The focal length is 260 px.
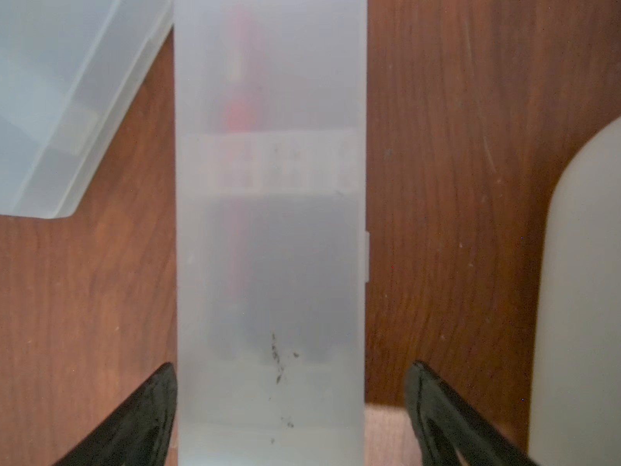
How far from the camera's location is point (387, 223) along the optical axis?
0.11 m

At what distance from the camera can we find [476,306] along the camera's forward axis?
11.4cm

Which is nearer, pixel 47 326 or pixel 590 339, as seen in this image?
pixel 590 339

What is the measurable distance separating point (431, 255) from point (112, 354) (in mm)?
151

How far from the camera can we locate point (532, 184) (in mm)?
113

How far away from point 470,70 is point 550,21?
3.5 cm

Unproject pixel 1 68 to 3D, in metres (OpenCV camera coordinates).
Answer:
(-0.124, -0.062, 0.096)

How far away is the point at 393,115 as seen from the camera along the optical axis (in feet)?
0.37

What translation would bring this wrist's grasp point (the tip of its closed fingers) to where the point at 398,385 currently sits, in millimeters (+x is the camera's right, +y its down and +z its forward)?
(43, 11, 20)

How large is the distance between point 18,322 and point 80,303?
0.03 metres

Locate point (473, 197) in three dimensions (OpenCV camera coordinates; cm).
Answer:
(6.7, -1.4, 11.3)

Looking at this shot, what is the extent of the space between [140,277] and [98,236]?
2.7 cm

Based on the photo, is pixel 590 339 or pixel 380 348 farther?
pixel 380 348

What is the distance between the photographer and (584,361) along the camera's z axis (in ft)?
0.28

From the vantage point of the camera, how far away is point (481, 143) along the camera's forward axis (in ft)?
0.37

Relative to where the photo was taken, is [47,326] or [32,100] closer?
[32,100]

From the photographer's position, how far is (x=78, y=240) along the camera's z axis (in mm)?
116

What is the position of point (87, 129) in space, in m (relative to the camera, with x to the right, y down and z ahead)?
(-0.095, -0.041, 0.104)

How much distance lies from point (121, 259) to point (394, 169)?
12.8cm

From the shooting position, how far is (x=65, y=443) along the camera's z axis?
120 millimetres

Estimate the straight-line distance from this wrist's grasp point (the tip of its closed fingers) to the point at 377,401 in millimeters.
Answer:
44

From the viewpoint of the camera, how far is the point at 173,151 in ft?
0.37

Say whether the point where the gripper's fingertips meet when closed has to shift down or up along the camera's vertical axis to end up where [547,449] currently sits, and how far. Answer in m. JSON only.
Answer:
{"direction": "down", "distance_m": 0.019}

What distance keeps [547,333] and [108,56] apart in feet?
0.64

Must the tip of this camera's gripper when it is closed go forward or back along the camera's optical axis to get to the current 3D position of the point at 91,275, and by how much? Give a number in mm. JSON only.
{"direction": "forward", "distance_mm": 21}
